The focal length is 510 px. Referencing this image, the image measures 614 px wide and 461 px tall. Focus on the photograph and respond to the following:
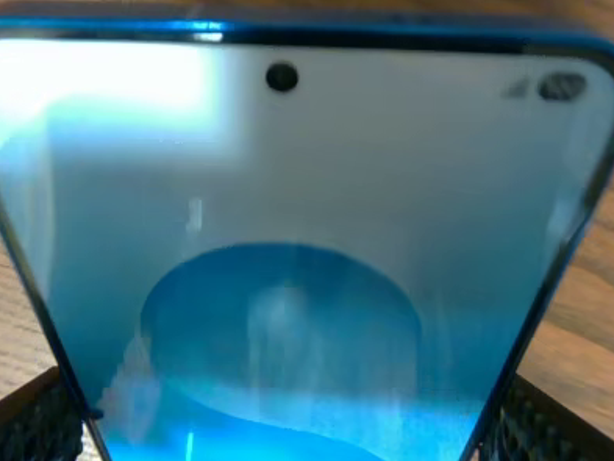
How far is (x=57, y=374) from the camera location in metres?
0.086

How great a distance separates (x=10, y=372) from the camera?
0.455 feet

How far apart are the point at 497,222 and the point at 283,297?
3.1 centimetres

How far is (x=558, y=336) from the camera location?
0.469 feet

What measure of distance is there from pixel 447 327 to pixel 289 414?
0.100ft

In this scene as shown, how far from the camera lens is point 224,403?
0.084 metres

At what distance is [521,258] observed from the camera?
0.227 ft

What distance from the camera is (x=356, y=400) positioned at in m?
0.084

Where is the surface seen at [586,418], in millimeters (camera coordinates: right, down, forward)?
(80, 54, 149)

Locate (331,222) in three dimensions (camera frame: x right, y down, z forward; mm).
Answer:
(3, -1, 66)

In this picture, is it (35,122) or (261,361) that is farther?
(261,361)

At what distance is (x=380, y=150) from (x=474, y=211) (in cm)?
1.5

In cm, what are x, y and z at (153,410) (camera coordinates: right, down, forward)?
(-2.6, 3.0, 8.5)

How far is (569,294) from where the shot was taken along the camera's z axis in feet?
0.460

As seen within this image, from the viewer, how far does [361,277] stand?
0.071 meters

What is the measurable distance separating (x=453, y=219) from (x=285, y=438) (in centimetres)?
4.9

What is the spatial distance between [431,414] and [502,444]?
0.014 metres

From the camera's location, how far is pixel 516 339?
77 millimetres

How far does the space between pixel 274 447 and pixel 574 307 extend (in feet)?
0.314
